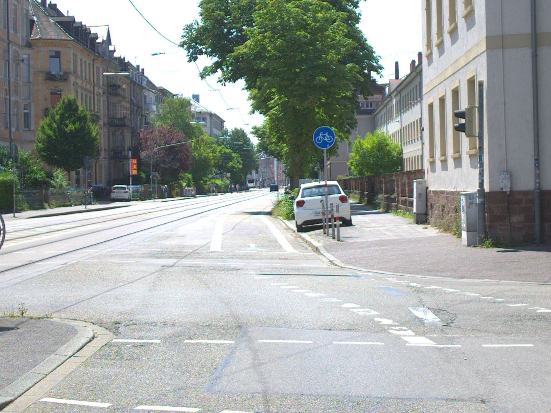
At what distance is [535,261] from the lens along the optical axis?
20.9 meters

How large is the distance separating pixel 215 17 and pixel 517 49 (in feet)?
129

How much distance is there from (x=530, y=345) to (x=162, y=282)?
791cm

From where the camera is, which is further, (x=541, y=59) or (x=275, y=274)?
(x=541, y=59)

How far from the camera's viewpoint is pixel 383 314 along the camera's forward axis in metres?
13.5

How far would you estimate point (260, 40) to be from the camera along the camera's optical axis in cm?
6020

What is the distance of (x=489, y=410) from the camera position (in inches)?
322

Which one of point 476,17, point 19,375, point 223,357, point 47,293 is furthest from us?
point 476,17

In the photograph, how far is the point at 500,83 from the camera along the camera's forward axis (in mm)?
23075

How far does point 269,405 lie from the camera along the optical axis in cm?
823

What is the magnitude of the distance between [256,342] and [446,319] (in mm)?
2923

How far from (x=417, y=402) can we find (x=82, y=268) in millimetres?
12881

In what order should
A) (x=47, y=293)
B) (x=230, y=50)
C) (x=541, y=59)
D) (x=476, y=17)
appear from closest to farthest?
(x=47, y=293), (x=541, y=59), (x=476, y=17), (x=230, y=50)

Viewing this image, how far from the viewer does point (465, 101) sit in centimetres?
2849

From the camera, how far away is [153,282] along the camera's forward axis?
18014mm

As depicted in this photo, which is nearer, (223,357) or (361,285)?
(223,357)

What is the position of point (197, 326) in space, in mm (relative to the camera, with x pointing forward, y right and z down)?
(12197, -802, 1233)

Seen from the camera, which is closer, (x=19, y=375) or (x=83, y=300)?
(x=19, y=375)

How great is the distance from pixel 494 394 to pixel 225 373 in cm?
219

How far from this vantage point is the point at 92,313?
1347 cm

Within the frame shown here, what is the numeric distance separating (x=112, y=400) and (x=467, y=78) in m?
20.6

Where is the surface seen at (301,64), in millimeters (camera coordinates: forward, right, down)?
(51639, 1155, -6161)

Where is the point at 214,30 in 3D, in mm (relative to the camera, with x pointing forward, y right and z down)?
(61216, -3173, -9090)
